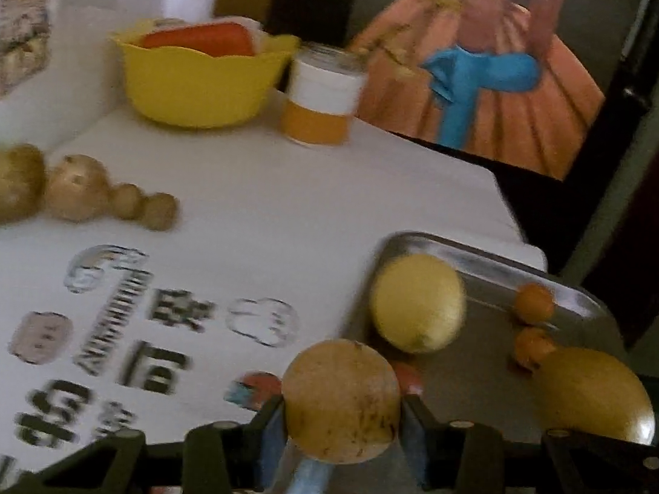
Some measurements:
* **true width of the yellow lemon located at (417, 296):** 6 centimetres
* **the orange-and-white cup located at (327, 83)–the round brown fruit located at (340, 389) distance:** 38 centimetres
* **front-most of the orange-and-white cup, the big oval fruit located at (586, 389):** The big oval fruit
